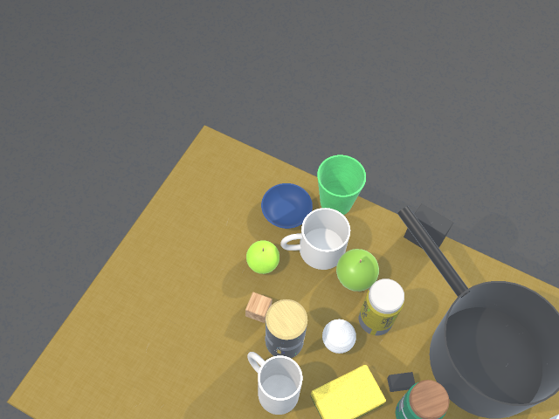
### What's the camera's distance to point (516, 322)? No need to be exact.
approx. 1.2 m

### What's the camera's distance to the cup at (340, 182)? No need to be exact.
approx. 1.3 m

### What's the camera's distance to the mug at (322, 236)? No need to be exact.
approx. 1.2 m

### What's the camera's distance to the block at (401, 381)? No need to be exact.
approx. 1.1 m

### What's the camera's distance to the can at (286, 328)? No need to be exact.
approx. 1.0 m

### What's the camera's distance to point (371, 358)? No need to be exact.
approx. 1.1 m

### What is the distance between the block at (401, 381) and the mug at (322, 236), measured point to point? No need to be exact.
approx. 0.3 m

